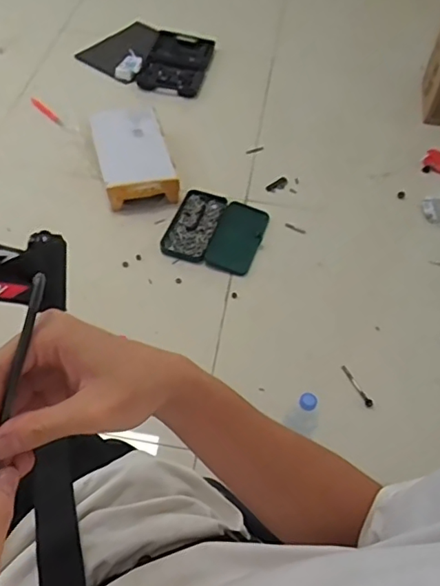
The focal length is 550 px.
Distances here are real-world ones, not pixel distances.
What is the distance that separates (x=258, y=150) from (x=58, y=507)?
4.828ft

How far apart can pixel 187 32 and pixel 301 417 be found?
4.989 ft

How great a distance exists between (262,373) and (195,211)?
528mm

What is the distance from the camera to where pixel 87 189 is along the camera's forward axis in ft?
5.111

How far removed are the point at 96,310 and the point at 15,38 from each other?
1.307 meters

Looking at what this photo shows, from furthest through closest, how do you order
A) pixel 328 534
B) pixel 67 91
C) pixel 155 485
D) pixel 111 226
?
pixel 67 91 > pixel 111 226 > pixel 155 485 > pixel 328 534

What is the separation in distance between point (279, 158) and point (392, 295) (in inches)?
21.51

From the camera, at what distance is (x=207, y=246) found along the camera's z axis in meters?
1.456

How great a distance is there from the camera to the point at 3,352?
300 mm

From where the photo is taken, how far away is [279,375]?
1.232m

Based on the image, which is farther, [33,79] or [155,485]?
[33,79]

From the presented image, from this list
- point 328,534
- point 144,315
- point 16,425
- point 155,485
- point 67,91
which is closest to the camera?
point 16,425

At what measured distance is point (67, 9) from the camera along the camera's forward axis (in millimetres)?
2223

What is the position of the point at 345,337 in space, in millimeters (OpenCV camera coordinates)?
(298, 110, 1315)

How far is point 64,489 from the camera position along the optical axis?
1.410 feet

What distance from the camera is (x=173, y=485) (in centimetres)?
46.4

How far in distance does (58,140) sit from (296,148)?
2.305 feet

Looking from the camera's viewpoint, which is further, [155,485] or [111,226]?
[111,226]

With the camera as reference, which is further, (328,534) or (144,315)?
(144,315)

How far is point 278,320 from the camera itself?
1.315m

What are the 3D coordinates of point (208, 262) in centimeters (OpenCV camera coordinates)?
(-2.9, -7.5, 144.0)

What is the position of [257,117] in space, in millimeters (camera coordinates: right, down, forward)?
(119, -547, 1847)

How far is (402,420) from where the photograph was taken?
1.204 metres
